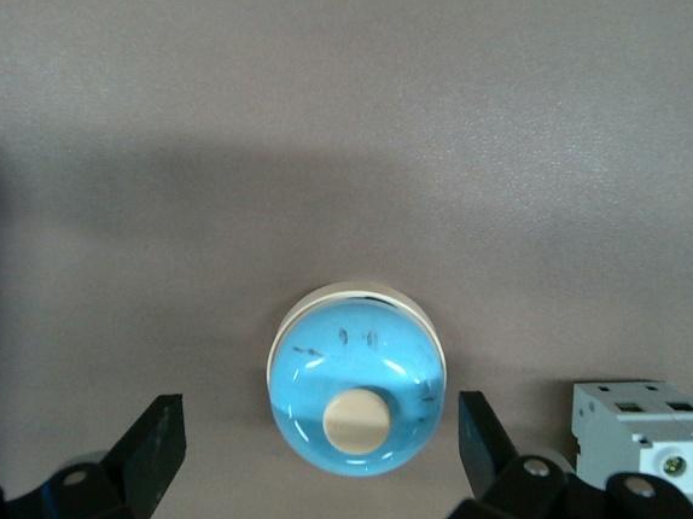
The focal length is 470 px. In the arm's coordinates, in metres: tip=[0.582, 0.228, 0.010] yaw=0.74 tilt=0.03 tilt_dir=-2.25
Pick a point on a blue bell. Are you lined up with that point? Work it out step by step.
Blue bell: at (356, 392)
Spot straight below the gripper: (320, 401)
Error right in the picture: about 0.012 m
Error up in the picture: about 0.015 m
Picture right, in the arm's axes = (cos(yaw), sin(yaw)) = (cos(0.74), sin(0.74)) = (0.738, 0.674)
Picture up, in the arm's axes = (-sin(yaw), cos(yaw)) = (-0.674, 0.738)
Move = error right * picture right + error up * picture up = 0.012 * (0.738, 0.674) + 0.015 * (-0.674, 0.738) = (-0.001, 0.019) m
Goal = tip + move = (0.582, 0.228) + (-0.001, 0.019) = (0.581, 0.247) m
Distance to move = sqrt((-0.001)^2 + 0.019^2) = 0.019 m
Lined up (within 0.02 m)? 0.019 < 0.02, so yes
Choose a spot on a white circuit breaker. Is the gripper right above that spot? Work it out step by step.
White circuit breaker: at (650, 433)
Spot straight below the gripper: (320, 401)
Error right in the picture: about 0.100 m
Error up in the picture: about 0.000 m
Picture right, in the arm's axes = (cos(yaw), sin(yaw)) = (cos(0.74), sin(0.74)) = (0.738, 0.674)
Picture up, in the arm's axes = (-sin(yaw), cos(yaw)) = (-0.674, 0.738)
Move = error right * picture right + error up * picture up = 0.100 * (0.738, 0.674) + 0.000 * (-0.674, 0.738) = (0.074, 0.067) m
Goal = tip + move = (0.582, 0.228) + (0.074, 0.067) = (0.656, 0.295) m
Distance to move = sqrt(0.074^2 + 0.067^2) = 0.100 m
Lined up (within 0.02 m)? 0.100 >= 0.02, so no
